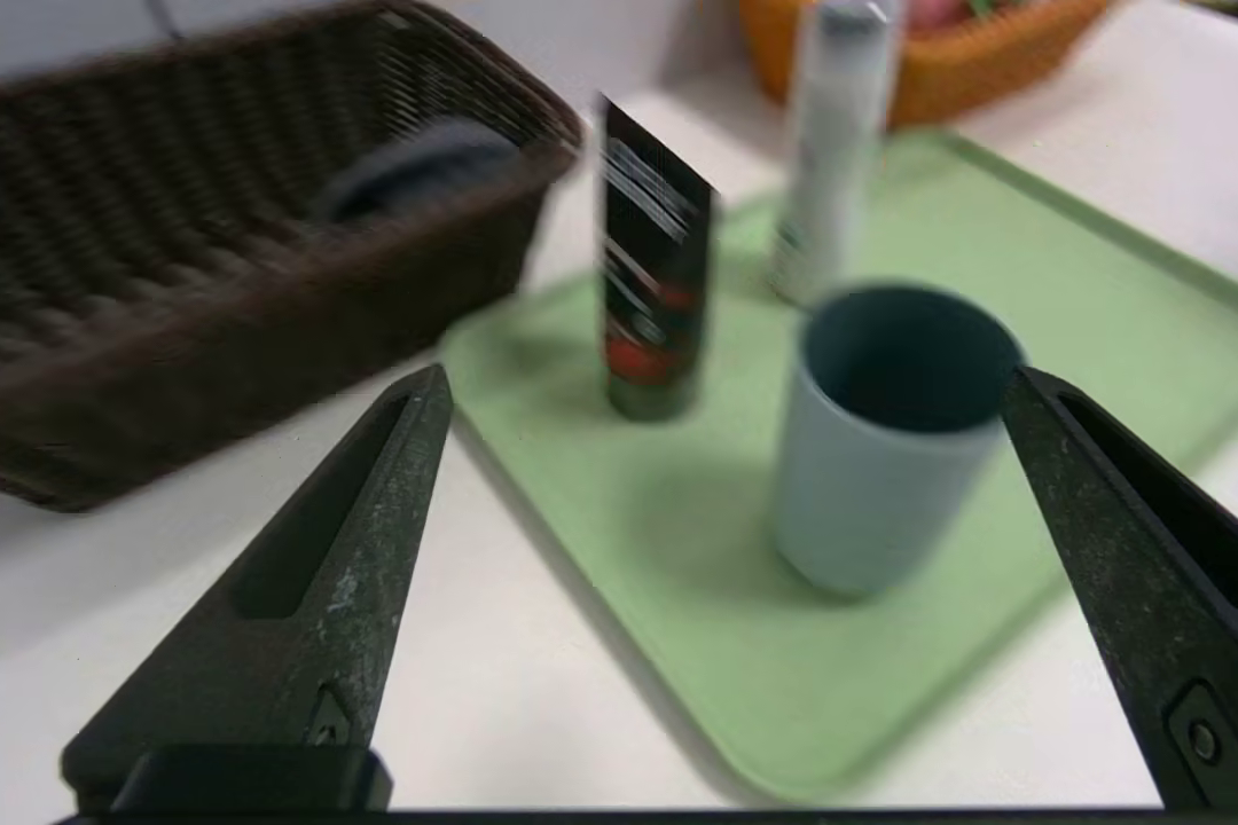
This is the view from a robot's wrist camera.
**Question:** Is the grey-blue cup closest to the right or left edge of the photo?
**Answer:** Right.

**Question:** In which direction, left or right, would the brown basket at pixel <158, 313> travel across the frame if it were taken away from the middle?
**Answer:** Left.

**Question:** On a centred gripper, which side is a bumper pad against the grey-blue cup least needed, right or left?
**Answer:** Left.

